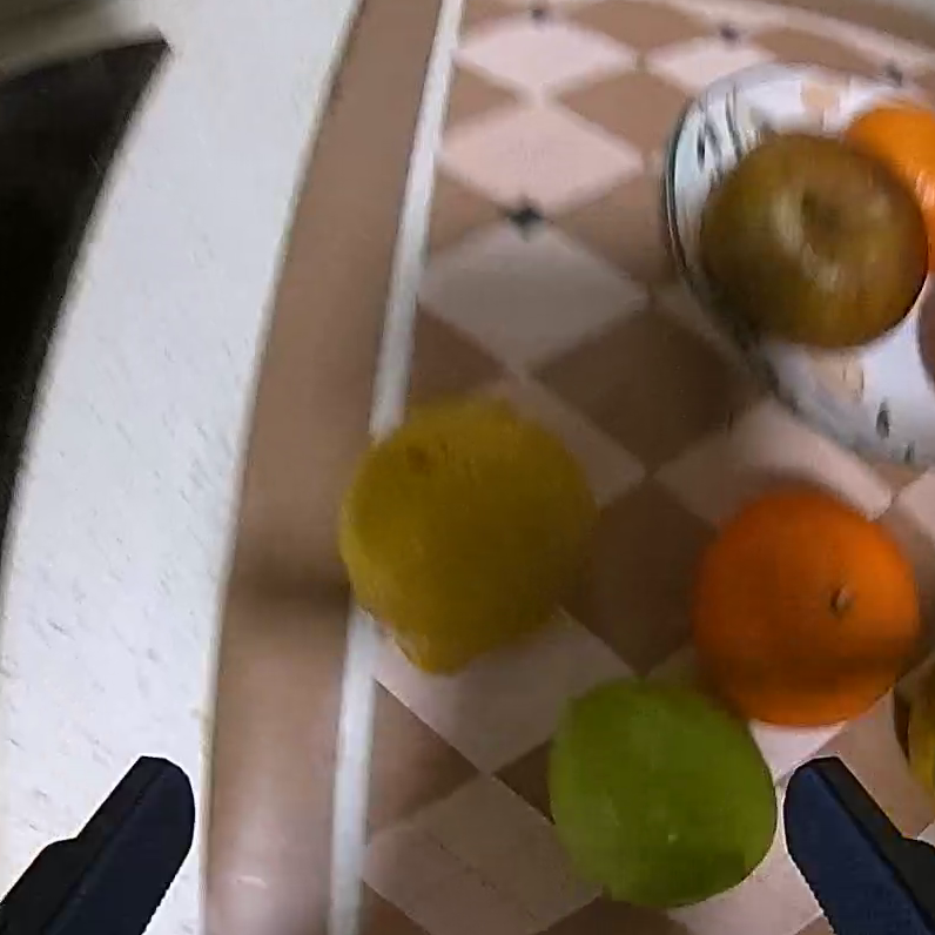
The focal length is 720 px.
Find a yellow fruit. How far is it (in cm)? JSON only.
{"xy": [464, 532], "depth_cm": 15.3}
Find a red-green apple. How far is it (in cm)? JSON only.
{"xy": [814, 240], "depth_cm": 15.3}
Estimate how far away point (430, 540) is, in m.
0.152
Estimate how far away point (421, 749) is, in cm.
20.1
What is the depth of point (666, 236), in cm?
22.4
